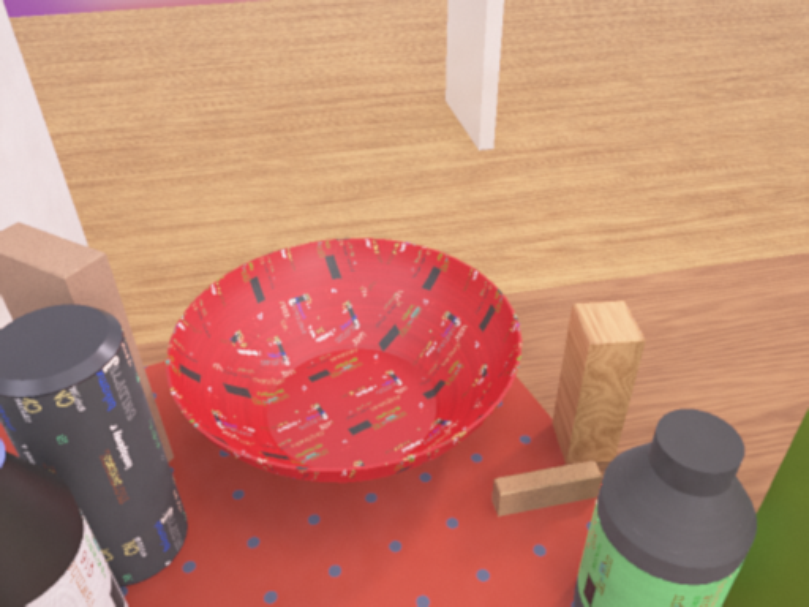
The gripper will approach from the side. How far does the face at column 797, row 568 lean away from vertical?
Roughly 0 deg
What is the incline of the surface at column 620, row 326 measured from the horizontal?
Roughly 0 deg
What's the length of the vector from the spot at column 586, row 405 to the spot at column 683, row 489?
Roughly 112 mm
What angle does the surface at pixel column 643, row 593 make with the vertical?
Roughly 0 deg
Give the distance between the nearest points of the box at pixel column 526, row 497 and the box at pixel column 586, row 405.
Roughly 12 mm
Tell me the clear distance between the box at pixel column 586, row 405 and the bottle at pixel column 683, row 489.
Roughly 55 mm
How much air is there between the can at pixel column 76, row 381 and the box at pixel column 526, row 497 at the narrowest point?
Roughly 156 mm
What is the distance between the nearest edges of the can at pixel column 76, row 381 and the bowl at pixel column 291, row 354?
Roughly 15 mm
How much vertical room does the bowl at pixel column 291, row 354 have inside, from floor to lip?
Roughly 57 mm
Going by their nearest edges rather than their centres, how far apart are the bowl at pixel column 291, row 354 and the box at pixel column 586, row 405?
Roughly 23 mm
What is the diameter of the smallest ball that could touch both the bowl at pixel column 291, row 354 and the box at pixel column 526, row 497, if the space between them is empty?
Roughly 27 mm
